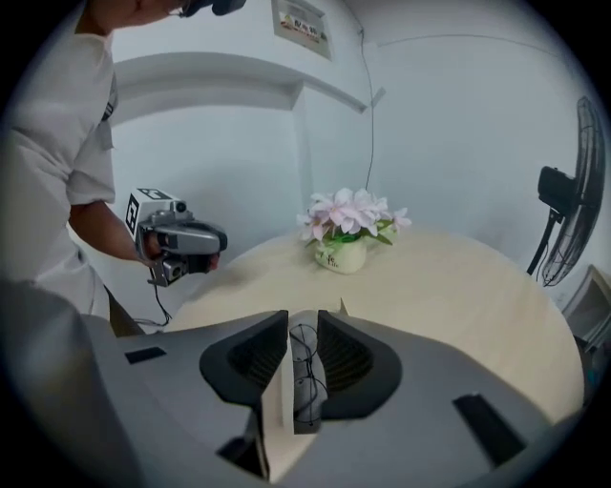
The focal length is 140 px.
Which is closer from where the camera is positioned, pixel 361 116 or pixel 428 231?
pixel 428 231

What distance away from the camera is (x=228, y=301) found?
0.287 meters

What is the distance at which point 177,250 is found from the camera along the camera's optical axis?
157mm

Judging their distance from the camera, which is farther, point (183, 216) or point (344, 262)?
point (344, 262)

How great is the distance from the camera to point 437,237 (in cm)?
43.7

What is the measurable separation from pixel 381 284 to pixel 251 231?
0.651 metres

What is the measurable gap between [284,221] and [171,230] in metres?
0.720

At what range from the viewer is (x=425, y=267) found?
0.310m

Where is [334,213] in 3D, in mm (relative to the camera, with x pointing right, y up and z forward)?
(45, 45, 231)

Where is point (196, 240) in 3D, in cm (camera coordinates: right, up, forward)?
(-14.4, 0.1, 16.3)

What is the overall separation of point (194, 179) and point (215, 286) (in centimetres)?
45.7

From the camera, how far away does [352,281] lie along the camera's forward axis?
303 millimetres

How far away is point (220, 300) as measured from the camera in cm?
29.0

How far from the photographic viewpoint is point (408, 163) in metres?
0.976

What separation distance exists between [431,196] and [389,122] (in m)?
0.715

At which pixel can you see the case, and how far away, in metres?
[345,253], 0.302 metres

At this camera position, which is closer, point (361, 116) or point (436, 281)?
point (436, 281)

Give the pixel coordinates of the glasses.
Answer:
(305, 345)

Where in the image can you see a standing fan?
(563, 219)

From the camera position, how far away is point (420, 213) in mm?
1068
